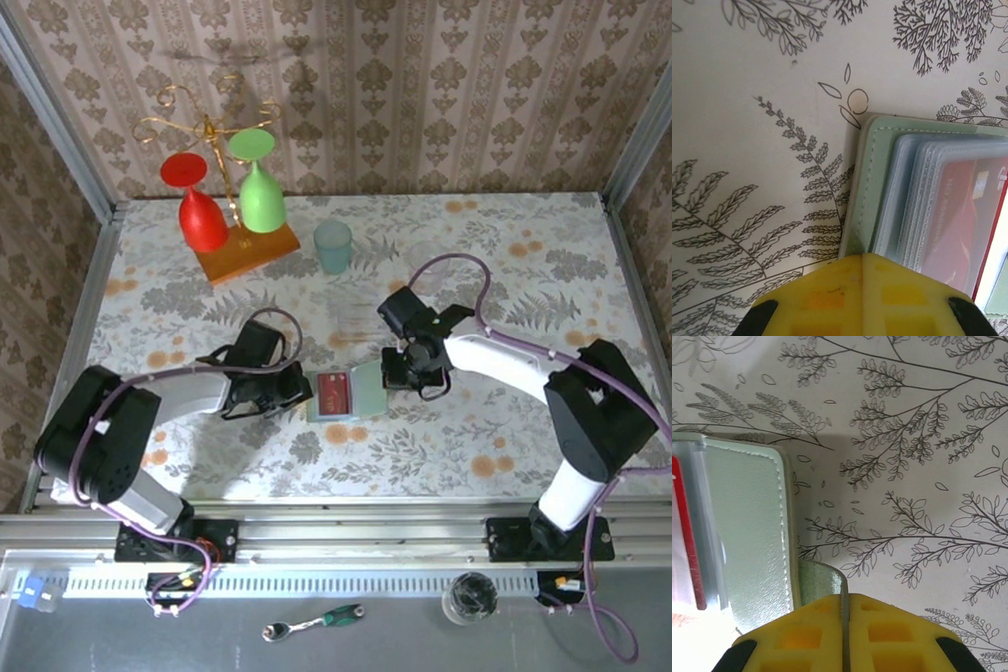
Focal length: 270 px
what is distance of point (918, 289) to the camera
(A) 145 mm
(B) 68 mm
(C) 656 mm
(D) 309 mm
B
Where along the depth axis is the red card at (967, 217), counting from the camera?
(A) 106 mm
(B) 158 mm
A
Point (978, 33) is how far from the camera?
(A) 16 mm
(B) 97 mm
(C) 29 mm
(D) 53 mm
B
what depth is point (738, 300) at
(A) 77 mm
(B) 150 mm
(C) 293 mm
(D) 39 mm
A
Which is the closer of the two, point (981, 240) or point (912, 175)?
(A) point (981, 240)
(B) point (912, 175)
B
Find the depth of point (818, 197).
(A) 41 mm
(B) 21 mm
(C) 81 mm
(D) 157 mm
C
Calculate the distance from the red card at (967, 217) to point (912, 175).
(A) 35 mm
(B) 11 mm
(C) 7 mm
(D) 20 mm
A
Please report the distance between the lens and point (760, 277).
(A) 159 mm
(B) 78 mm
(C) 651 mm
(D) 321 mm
B
